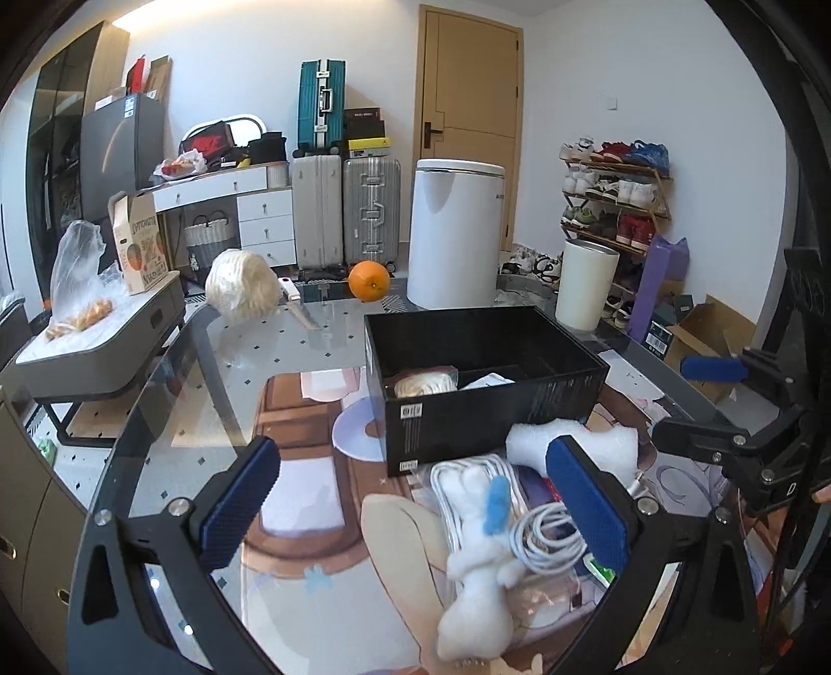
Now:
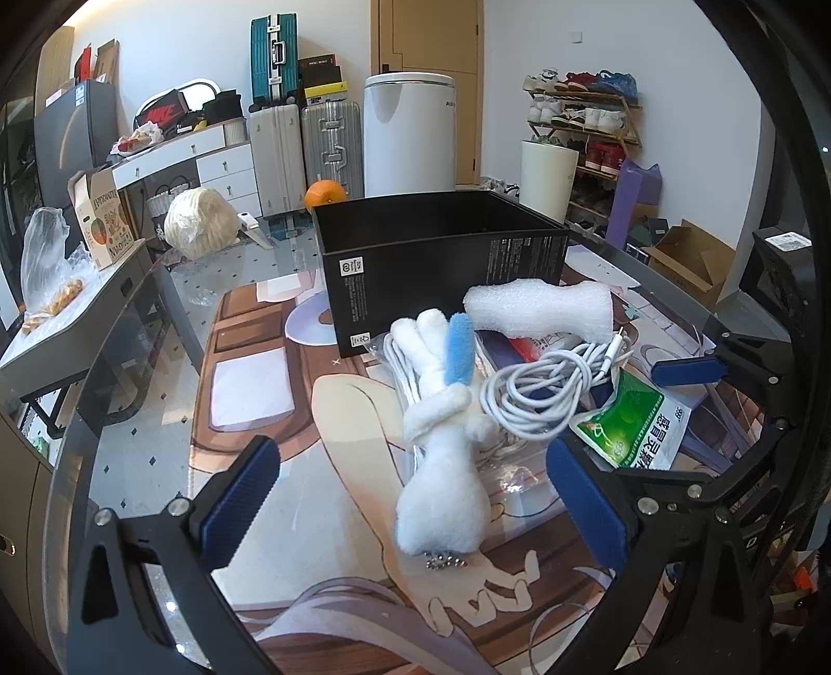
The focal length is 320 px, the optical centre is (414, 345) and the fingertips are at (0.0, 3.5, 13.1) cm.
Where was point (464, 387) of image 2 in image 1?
[498, 541]
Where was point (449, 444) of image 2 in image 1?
[483, 583]
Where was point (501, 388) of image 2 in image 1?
[528, 527]
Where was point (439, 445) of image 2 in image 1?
[476, 583]
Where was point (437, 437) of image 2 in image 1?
[474, 576]
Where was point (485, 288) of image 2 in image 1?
[526, 428]
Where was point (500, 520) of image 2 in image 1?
[517, 631]
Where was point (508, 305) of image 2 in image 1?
[546, 450]
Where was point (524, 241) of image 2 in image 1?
[567, 382]
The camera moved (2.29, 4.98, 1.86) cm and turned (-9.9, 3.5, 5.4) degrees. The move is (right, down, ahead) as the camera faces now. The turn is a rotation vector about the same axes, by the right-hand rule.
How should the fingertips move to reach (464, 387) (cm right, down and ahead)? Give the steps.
Match in image 1: (498, 541)
Lens distortion: too large to triangulate
Depth ≈ 12.8 cm
Right of the camera = (x − centre x) × depth / focal length = (464 − 414) × 12.8 / 320 = 2.0 cm
Down from the camera = (y − centre y) × depth / focal length = (387 − 345) × 12.8 / 320 = 1.7 cm
Offset = (right, down, depth) − fingertips = (2.0, 1.7, 12.8) − (0.0, 3.5, 13.1) = (2.0, -1.8, -0.3) cm
If I closed now, would that point be between the fingertips? maybe
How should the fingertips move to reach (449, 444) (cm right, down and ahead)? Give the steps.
Match in image 1: (483, 583)
Lens distortion: too large to triangulate
Depth ≈ 11.6 cm
Right of the camera ≈ 1.3 cm
Down from the camera ≈ 3.8 cm
Offset = (right, down, depth) − fingertips = (1.3, 3.8, 11.6) − (0.0, 3.5, 13.1) = (1.3, 0.3, -1.5) cm
If I closed now, would that point be between the fingertips? yes
